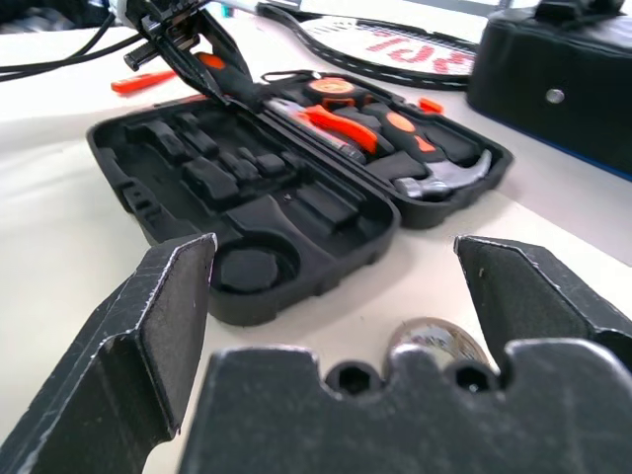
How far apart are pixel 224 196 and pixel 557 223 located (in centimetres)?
25.5

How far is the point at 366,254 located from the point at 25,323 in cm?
19.0

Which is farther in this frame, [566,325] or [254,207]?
[254,207]

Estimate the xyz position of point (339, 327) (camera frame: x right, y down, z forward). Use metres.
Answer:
(0.015, 0.051, 0.215)

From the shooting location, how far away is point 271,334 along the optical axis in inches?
8.23

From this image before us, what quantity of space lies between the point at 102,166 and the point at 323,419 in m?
0.285

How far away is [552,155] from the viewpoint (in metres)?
0.401

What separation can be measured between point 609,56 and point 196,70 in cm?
37.1

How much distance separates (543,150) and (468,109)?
11.5 cm

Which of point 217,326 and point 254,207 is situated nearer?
point 217,326

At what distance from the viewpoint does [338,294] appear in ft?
0.767

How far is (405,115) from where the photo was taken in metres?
0.387

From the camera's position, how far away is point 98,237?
0.259m

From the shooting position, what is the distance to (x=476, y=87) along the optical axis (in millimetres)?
464

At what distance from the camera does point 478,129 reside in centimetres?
44.0

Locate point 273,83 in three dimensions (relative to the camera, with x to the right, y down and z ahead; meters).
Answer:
(-0.042, -0.161, 0.416)

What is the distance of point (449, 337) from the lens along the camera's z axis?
0.203 meters

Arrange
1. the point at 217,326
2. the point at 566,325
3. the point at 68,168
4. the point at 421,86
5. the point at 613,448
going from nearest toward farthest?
the point at 613,448
the point at 566,325
the point at 217,326
the point at 68,168
the point at 421,86

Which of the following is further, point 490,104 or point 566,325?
point 490,104

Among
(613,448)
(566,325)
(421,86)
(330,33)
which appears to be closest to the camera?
(613,448)

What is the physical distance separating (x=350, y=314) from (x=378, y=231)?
0.201 ft

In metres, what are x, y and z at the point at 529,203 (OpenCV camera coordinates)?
(0.182, -0.025, 0.325)

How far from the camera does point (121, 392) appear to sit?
0.202 ft
